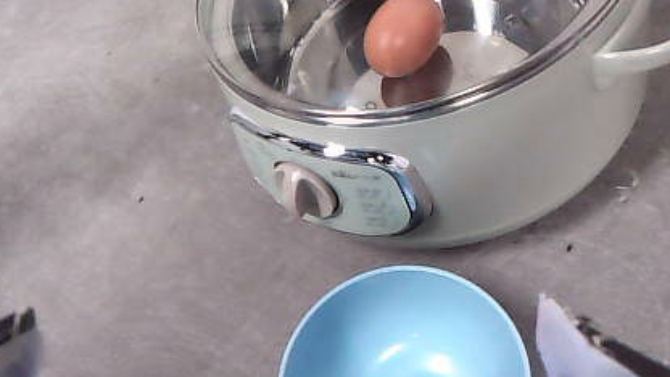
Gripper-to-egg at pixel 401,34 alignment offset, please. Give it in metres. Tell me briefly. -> Shift it 0.062 meters to the right and 0.002 meters up.
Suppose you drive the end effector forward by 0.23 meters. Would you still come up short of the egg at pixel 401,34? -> Yes
